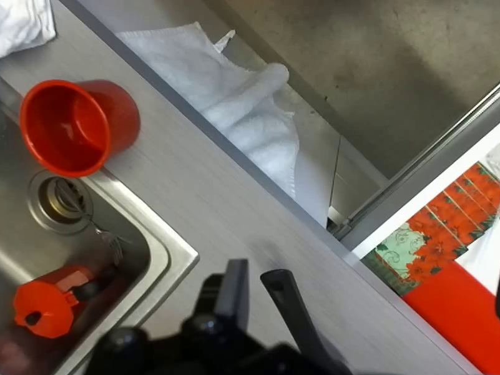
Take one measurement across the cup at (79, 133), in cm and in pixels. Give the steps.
Actual span ≈ 8.7 cm
Edge pixels: (79, 82), (79, 176)
Span in the image = 176 - 82 = 94 px
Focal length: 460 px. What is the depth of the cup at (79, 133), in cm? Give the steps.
Depth = focal length * actual span / span in the image = 460 * 8.7 / 94 = 42.6 cm
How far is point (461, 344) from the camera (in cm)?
74.0
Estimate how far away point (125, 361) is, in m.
0.10
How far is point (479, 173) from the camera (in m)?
0.64
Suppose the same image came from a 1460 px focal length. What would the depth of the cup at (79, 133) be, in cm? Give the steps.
Depth = focal length * actual span / span in the image = 1460 * 8.7 / 94 = 135.1 cm
